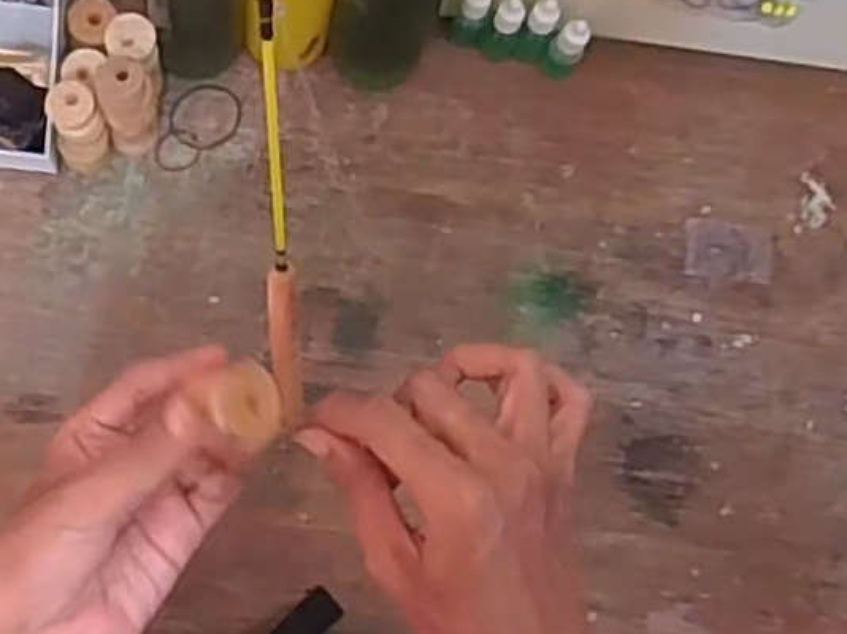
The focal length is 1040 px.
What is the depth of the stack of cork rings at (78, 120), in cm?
68.2
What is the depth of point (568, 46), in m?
0.702
